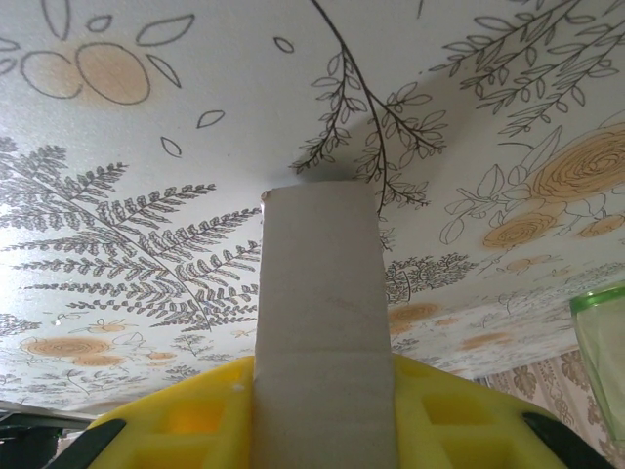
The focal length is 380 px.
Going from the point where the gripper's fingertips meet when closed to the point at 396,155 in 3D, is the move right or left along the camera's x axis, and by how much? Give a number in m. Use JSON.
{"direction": "right", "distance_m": 0.019}

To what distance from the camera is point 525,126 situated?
9.2 centimetres

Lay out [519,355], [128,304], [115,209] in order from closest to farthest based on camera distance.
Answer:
[115,209], [128,304], [519,355]

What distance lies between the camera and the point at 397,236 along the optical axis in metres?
0.138

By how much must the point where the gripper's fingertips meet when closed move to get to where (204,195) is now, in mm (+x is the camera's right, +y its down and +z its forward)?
(-31, -45, 6)

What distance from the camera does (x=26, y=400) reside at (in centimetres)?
33.0

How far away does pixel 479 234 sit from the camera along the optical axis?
146 mm

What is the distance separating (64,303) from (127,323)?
0.037m

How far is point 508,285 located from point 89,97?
21.6cm

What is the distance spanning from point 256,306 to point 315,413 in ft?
0.381

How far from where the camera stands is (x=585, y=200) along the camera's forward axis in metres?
0.133

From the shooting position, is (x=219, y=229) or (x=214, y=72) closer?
(x=214, y=72)

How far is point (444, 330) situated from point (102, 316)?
0.245 metres

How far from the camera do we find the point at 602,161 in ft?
0.366

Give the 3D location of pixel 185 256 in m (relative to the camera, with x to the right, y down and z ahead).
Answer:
(-0.044, 0.007, 0.129)

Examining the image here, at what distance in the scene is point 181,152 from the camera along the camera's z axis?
0.277 ft

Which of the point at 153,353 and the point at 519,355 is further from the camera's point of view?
the point at 519,355

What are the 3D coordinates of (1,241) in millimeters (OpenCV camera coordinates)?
(-88, 2, 106)

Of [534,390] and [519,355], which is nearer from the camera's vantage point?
[519,355]

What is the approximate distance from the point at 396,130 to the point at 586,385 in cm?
69.9

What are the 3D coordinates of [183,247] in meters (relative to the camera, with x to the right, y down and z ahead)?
(-0.043, 0.004, 0.124)

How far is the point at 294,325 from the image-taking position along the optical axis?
0.081 meters

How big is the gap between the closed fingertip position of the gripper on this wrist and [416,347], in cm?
28.5

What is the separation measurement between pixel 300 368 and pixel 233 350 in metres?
0.201

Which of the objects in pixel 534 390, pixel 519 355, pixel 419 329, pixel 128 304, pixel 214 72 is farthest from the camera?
pixel 534 390

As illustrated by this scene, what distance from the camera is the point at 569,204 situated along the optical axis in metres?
0.134

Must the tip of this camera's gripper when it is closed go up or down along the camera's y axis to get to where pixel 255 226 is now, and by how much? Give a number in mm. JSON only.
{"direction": "up", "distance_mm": 37}
